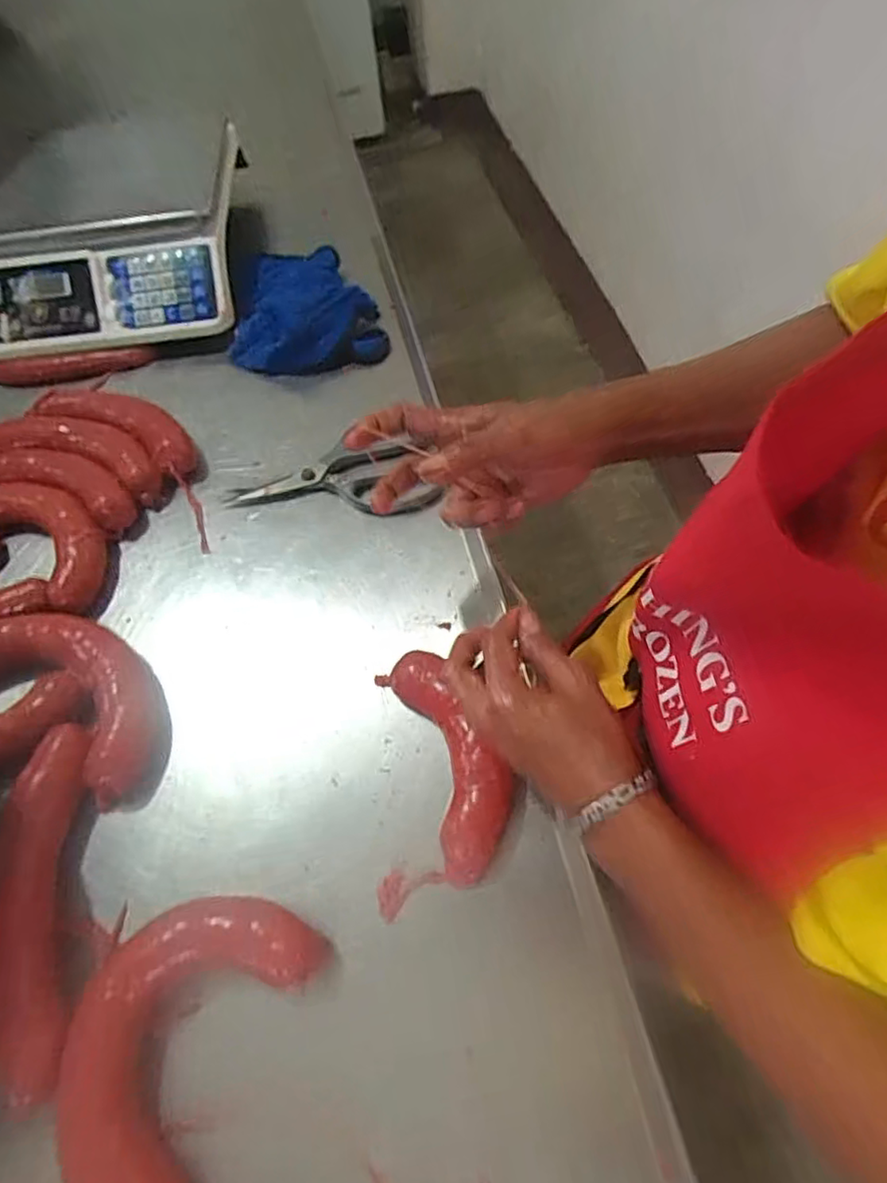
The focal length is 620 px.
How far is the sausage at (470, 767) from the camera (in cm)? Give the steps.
Edges: (406, 653), (485, 875)
Real span ≈ 16.7 cm
Apparent span = √((485 − 406)² + (875 − 653)²) = 236 px
Distance from the camera = focal length × real span ÷ apparent span = 620 × 16.7 ÷ 236 = 43.9 cm
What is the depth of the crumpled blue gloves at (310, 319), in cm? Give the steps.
Edges: (229, 348), (390, 347)
Real span ≈ 17.8 cm
Apparent span = √((390 − 229)² + (348 − 347)²) = 161 px
Distance from the camera = focal length × real span ÷ apparent span = 620 × 17.8 ÷ 161 = 68.5 cm
